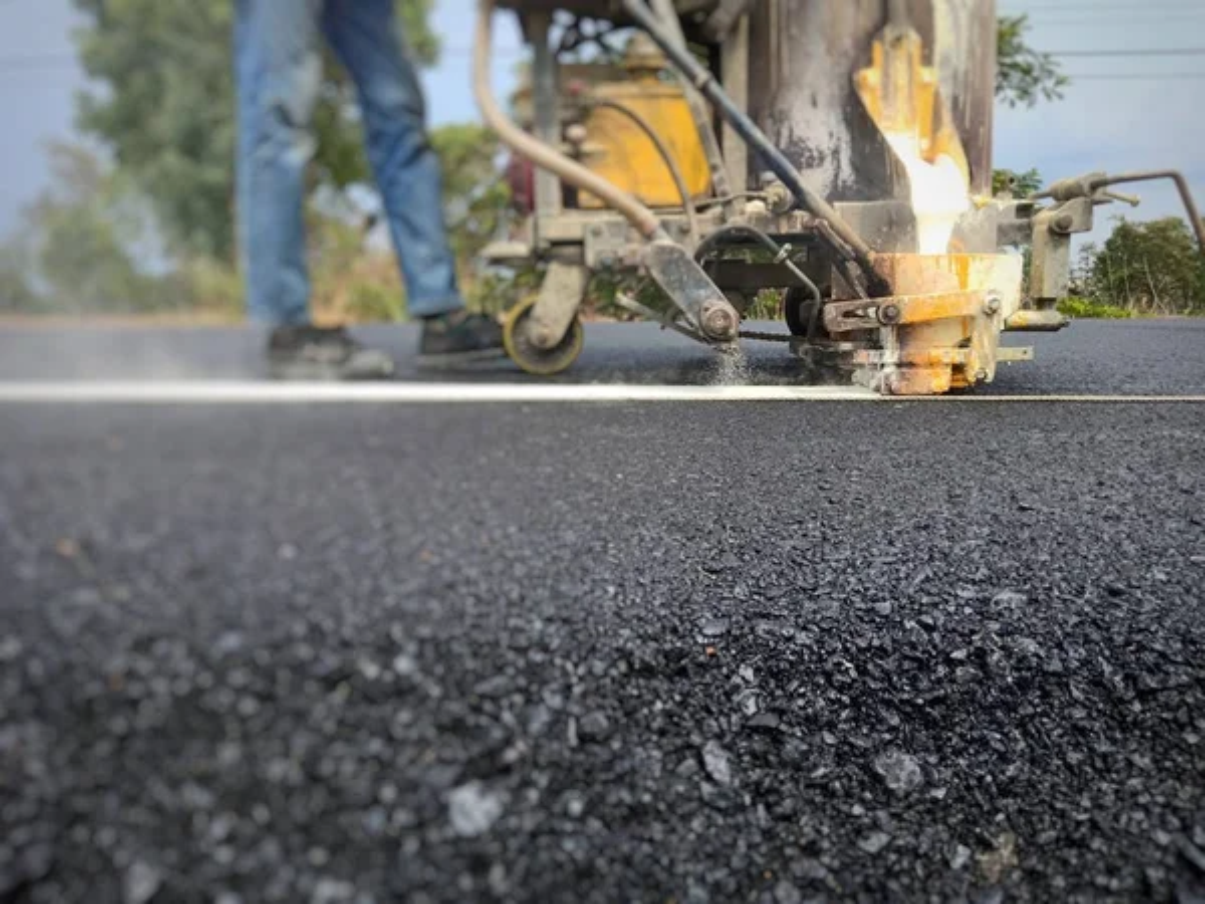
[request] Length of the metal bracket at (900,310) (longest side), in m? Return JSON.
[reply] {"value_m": 0.36}
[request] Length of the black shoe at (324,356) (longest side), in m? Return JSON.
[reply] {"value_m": 0.23}
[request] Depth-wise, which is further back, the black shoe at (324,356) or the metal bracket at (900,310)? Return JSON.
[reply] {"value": "metal bracket"}
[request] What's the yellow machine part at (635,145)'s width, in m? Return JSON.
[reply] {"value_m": 0.30}
